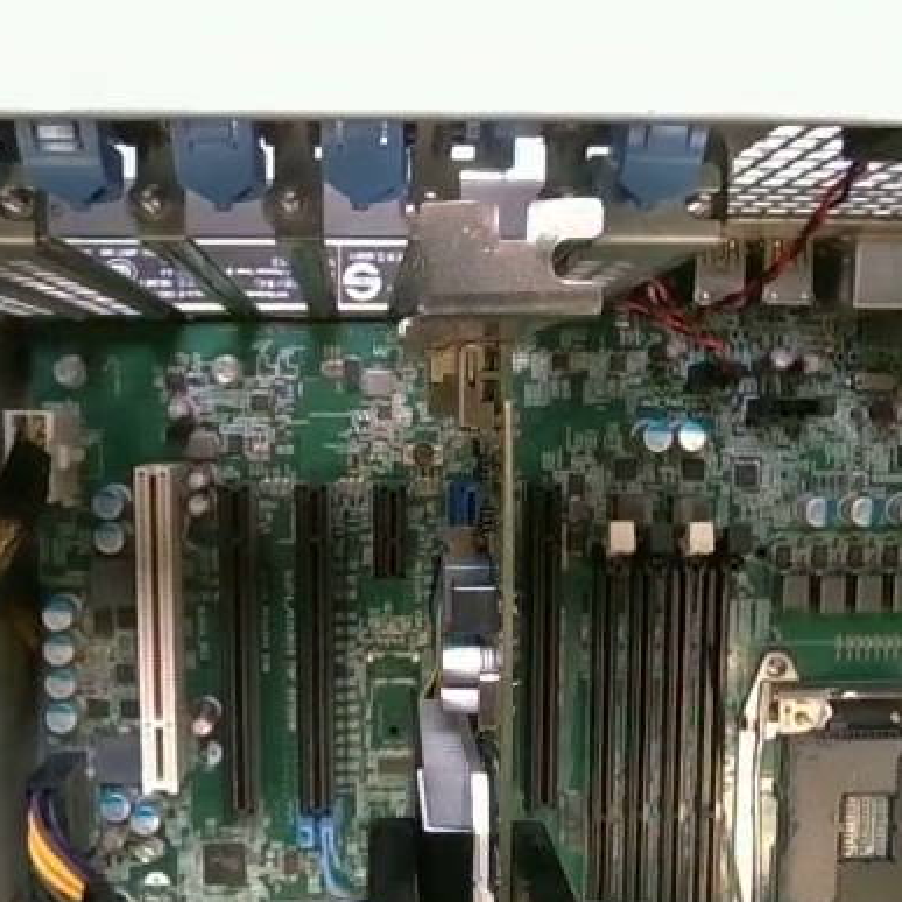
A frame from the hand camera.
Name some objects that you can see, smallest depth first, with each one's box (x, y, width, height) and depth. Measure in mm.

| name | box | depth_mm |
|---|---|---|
| blue plastic clip | [170, 121, 96, 91] | 122 |
| blue plastic clip | [16, 119, 108, 91] | 122 |
| blue plastic clip | [322, 121, 86, 89] | 123 |
| blue plastic clip | [611, 126, 98, 84] | 124 |
| white PCI slot | [133, 466, 51, 329] | 235 |
| black PCIe slot | [371, 485, 37, 93] | 240 |
| black PCIe slot | [294, 485, 42, 328] | 242 |
| black PCIe slot | [217, 487, 44, 329] | 242 |
| black PCIe slot | [520, 485, 42, 324] | 245 |
| black memory slot | [585, 555, 40, 345] | 254 |

